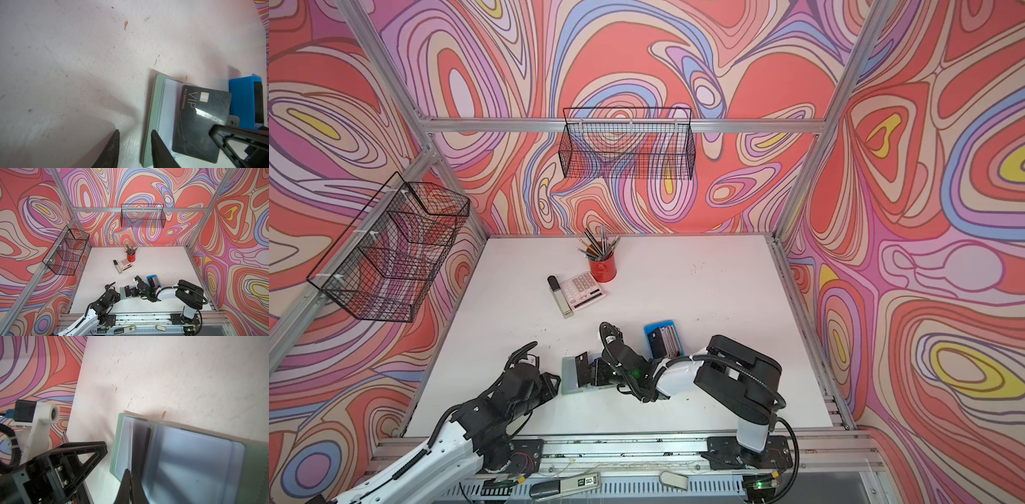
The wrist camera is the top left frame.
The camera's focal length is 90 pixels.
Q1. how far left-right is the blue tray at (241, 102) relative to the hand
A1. Right: 248 millimeters

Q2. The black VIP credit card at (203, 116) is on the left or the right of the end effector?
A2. Right

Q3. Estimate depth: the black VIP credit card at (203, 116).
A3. 118 millimeters

